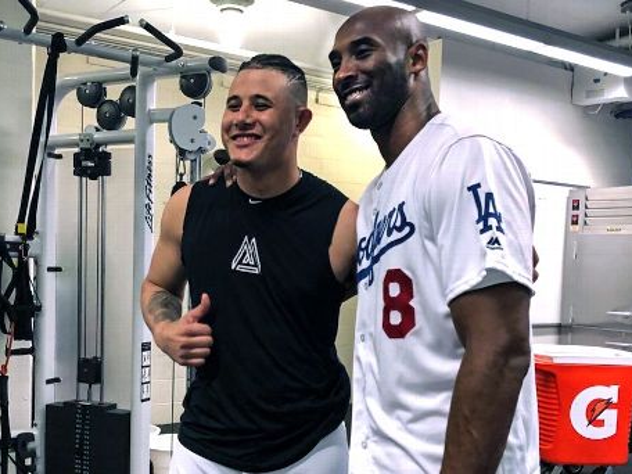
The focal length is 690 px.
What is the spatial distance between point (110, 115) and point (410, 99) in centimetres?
236

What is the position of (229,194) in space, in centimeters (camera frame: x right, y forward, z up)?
(-22, 171, 11)

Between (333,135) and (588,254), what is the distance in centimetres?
249

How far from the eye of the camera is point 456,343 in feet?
3.45

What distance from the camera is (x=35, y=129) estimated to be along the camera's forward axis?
242 centimetres

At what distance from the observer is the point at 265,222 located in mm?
1641

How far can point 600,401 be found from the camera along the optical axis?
291 centimetres

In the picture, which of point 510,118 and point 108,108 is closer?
point 108,108

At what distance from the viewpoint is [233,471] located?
1.54 metres

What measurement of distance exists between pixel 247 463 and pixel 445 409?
2.03 ft

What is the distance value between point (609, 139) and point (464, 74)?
198 cm

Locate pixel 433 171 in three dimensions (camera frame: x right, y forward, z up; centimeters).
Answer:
(18, 106, 10)

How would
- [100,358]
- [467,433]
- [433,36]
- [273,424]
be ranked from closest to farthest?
[467,433], [273,424], [100,358], [433,36]

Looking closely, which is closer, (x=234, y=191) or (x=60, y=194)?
(x=234, y=191)

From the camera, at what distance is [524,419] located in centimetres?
110

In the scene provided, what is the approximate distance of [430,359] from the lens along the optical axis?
1072 millimetres

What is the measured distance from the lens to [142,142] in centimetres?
285

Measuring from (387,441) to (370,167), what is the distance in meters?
4.61

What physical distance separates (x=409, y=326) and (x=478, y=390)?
0.16m

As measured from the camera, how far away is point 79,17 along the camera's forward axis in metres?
4.40

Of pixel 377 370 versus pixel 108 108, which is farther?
pixel 108 108

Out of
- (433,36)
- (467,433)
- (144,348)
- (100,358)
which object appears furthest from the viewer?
(433,36)

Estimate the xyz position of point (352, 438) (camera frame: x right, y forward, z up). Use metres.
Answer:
(0.07, 1.23, -0.36)
